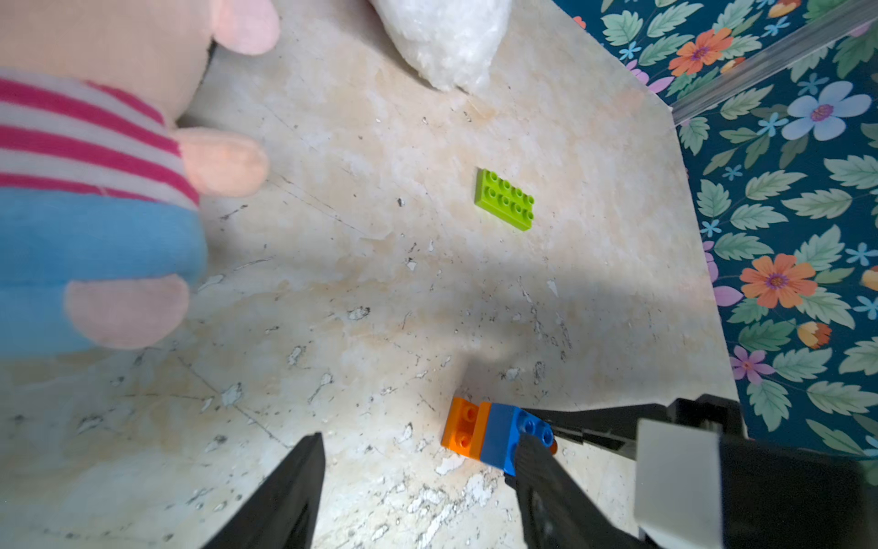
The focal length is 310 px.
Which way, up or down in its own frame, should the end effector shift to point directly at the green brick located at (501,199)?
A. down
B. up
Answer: B
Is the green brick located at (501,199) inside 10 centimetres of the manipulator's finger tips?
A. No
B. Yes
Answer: A
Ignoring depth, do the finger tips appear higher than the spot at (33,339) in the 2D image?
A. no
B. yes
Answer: A
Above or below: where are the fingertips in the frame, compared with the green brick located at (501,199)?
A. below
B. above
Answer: A
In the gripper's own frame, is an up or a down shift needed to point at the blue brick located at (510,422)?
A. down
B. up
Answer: A
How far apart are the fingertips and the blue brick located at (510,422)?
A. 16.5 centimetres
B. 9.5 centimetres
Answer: B
